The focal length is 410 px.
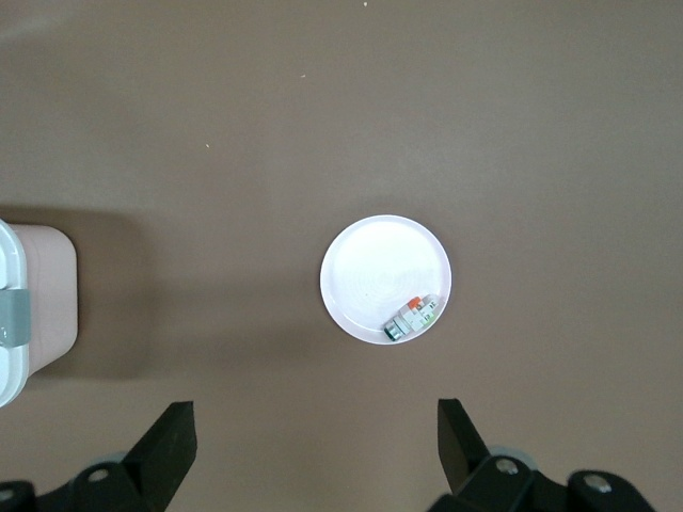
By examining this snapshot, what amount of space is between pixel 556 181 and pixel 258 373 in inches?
20.14

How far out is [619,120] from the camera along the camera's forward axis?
56.6cm

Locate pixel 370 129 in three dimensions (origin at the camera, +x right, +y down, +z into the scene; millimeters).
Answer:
(38, -179, 576)

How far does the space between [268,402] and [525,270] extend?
0.426m

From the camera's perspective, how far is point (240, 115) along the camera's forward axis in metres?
0.579

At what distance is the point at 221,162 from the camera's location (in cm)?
58.6

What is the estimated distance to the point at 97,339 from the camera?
618 millimetres

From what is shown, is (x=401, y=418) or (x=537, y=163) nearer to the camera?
(x=537, y=163)

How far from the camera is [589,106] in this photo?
0.565 metres

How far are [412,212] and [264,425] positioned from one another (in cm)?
38.8

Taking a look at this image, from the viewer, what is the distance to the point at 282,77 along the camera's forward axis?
572 millimetres

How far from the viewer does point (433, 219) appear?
587 mm

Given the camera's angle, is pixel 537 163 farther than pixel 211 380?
No

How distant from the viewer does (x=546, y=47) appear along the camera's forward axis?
558 millimetres

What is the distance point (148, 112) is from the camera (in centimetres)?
58.1

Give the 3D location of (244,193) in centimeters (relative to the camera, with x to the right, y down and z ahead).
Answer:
(-14.1, -9.2, 59.0)

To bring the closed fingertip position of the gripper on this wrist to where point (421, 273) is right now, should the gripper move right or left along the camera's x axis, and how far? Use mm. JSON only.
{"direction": "right", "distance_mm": 121}

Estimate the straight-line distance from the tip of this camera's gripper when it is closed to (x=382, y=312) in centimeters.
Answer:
44.0

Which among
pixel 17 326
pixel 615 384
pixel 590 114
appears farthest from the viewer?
pixel 615 384

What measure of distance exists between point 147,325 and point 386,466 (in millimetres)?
419

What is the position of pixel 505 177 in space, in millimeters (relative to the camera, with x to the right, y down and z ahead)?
(227, -113, 578)

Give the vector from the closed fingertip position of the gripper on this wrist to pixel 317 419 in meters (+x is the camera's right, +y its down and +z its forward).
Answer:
(-0.029, 0.185, 0.458)

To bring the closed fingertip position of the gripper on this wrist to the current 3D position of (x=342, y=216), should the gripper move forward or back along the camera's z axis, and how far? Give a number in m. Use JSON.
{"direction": "forward", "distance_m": 0.426}

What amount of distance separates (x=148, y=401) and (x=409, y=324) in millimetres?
412

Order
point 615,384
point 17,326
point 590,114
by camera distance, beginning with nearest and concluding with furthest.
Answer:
point 17,326, point 590,114, point 615,384

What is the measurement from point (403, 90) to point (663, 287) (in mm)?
466
